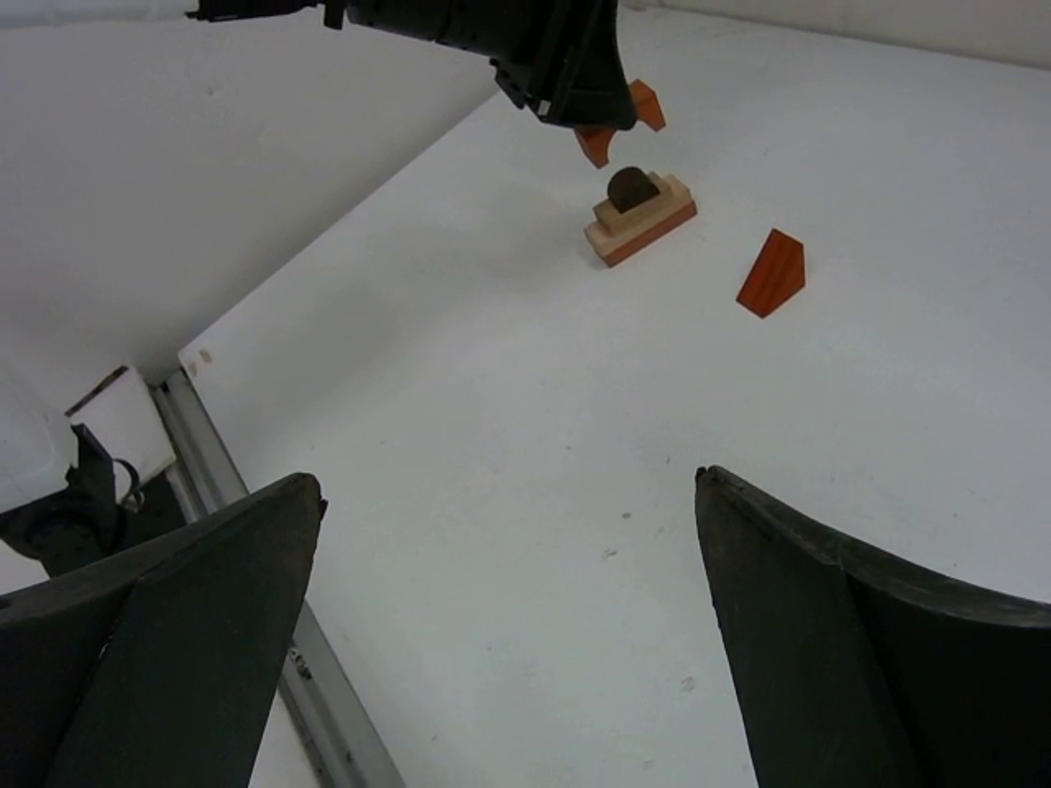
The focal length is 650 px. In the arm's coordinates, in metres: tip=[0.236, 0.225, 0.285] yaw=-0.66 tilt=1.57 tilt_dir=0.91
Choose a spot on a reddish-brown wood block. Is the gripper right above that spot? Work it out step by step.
Reddish-brown wood block: at (775, 279)
Going straight down, the gripper lands at: (692, 736)
Gap right in the image ≈ 0.111 m
Gap up in the image ≈ 0.279 m
Image right, in the arm's axes = (cos(yaw), sin(yaw)) = (cos(-0.66), sin(-0.66)) = (0.790, -0.613)
Image up, in the arm's axes = (-sin(yaw), cos(yaw)) = (0.613, 0.790)
Move = gap right × image right + gap up × image up = 0.111 × (0.790, -0.613) + 0.279 × (0.613, 0.790) = (0.259, 0.152) m
New position = tip + move = (0.236, 0.225) + (0.259, 0.152) = (0.495, 0.377) m
Distance to move = √(0.259² + 0.152²) = 0.300 m
Lined up (within 0.02 m)? 0.300 ≥ 0.02, so no
